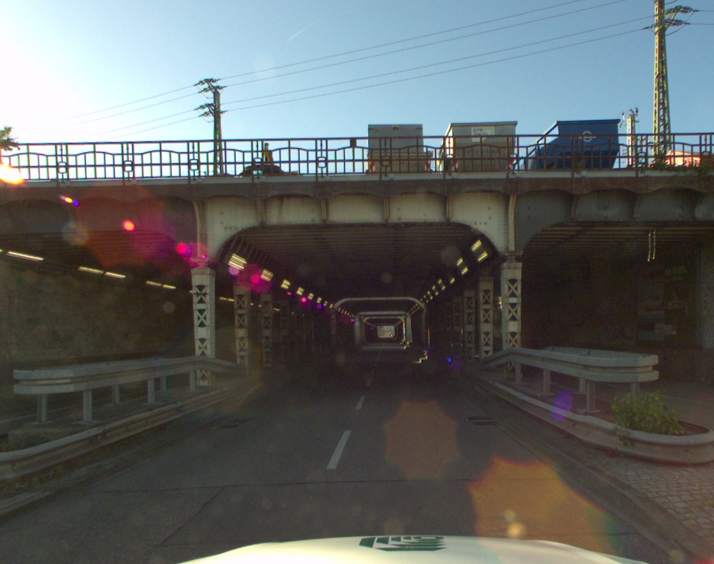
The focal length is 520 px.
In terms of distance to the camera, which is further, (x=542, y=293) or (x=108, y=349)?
(x=542, y=293)

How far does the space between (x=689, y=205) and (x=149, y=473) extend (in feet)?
44.6

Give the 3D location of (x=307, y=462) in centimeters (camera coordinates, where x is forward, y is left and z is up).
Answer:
(681, 66, -242)

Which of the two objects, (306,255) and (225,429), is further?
(306,255)

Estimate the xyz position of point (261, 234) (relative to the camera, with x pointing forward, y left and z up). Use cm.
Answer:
(1463, 258, 123)

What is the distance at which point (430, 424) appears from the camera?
9.71m

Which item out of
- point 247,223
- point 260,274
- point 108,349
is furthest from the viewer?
point 108,349

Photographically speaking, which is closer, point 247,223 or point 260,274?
point 247,223

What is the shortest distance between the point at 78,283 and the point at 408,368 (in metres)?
15.9

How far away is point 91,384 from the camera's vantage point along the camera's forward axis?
24.2 feet

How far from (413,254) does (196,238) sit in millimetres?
7825

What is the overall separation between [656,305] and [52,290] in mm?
19890

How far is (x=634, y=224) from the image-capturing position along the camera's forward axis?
13355 millimetres

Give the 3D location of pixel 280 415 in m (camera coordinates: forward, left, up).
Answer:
(11.93, 1.76, -3.08)

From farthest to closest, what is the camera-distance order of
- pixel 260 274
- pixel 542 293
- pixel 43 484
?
pixel 542 293
pixel 260 274
pixel 43 484

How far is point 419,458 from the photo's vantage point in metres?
6.69

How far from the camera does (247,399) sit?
14.1 meters

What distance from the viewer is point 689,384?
13712mm

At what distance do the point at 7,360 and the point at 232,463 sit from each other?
11.5m

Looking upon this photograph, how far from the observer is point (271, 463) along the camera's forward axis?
676 cm

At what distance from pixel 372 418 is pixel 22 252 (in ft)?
37.1

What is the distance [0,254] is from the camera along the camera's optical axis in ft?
48.2

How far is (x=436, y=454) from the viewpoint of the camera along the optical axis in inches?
273
